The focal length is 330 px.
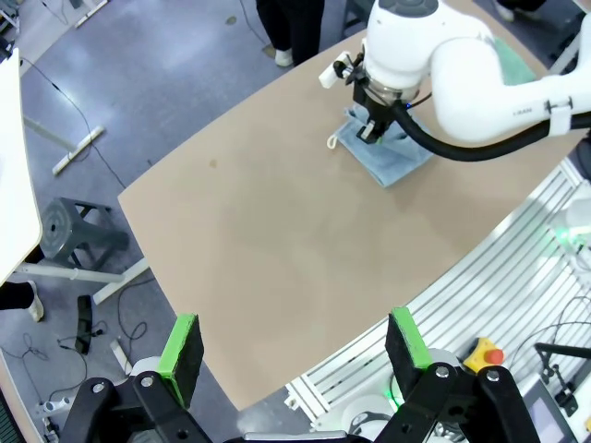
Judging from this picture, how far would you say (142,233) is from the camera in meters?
0.749

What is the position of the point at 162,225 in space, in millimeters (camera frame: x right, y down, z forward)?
(-309, -6, 746)

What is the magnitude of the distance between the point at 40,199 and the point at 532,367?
280.3 cm

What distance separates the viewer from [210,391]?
152.5cm

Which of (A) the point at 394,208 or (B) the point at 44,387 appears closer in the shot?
(A) the point at 394,208

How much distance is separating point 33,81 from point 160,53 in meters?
1.514

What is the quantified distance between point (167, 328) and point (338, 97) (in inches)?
55.71

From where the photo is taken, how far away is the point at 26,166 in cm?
87.9

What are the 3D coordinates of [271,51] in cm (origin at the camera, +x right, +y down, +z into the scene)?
(-13.5, -108.4, 185.5)

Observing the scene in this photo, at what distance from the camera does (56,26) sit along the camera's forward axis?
7.401 feet

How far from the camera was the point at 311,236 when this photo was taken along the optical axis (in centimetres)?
69.6

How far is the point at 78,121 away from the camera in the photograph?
6.506ft

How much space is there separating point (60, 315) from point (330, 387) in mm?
1846

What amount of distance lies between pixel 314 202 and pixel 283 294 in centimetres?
20.4

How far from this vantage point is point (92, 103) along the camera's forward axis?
1995mm

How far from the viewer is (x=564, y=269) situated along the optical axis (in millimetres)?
723

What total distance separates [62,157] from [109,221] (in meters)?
0.753

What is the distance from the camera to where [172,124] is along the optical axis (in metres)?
1.845

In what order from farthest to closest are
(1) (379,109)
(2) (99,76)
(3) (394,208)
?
(2) (99,76) > (3) (394,208) > (1) (379,109)

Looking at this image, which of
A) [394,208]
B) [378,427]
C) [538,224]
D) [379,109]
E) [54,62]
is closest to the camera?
[379,109]

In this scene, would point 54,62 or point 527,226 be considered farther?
point 54,62

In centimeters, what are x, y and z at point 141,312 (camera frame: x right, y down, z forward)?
(-82.0, 45.3, 164.4)

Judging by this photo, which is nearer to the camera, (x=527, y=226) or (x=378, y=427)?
(x=378, y=427)
